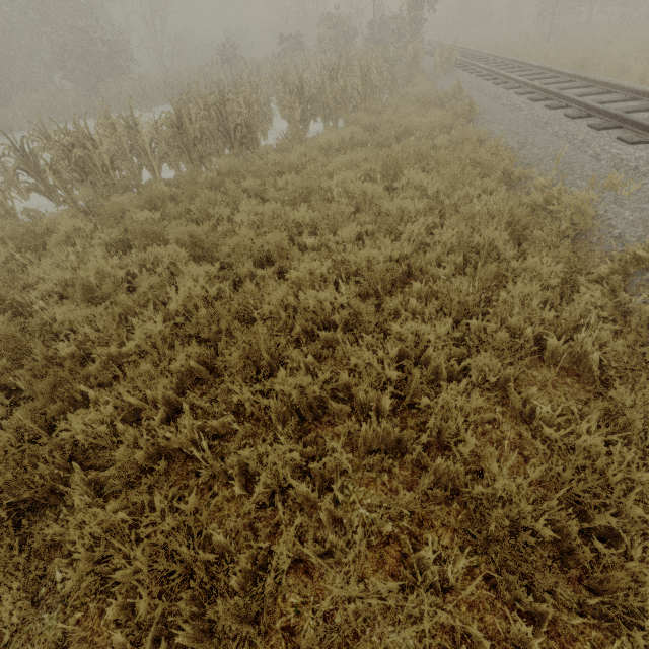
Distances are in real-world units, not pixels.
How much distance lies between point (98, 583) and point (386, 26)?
1184 inches

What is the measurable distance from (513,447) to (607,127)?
7578 mm

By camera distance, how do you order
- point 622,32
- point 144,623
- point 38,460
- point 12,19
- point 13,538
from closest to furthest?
point 144,623, point 13,538, point 38,460, point 622,32, point 12,19

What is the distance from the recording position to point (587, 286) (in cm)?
390

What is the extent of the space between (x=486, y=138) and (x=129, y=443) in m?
9.77

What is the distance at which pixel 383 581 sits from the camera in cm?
229

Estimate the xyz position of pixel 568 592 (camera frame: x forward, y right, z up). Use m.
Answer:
(2.15, 1.62, -1.78)

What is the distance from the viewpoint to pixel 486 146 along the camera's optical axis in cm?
721

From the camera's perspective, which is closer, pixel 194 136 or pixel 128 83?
pixel 194 136

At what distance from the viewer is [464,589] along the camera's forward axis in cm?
222

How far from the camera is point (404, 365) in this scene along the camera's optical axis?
364cm

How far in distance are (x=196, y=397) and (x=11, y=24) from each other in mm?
32877

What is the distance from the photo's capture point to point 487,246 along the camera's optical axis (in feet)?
15.0

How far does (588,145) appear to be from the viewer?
637 cm

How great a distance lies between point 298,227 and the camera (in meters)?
6.02

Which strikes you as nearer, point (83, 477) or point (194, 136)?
point (83, 477)

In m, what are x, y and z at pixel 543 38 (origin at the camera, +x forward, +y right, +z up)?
(22.14, 14.91, 19.55)

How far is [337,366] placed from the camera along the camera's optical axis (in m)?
3.75

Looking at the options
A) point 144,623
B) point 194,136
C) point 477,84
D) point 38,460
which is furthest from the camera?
point 477,84

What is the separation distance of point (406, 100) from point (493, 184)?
24.9ft

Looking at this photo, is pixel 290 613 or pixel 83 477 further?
pixel 83 477

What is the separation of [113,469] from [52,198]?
937 centimetres

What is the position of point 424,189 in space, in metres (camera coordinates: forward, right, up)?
(6.83, 2.10, 2.85)
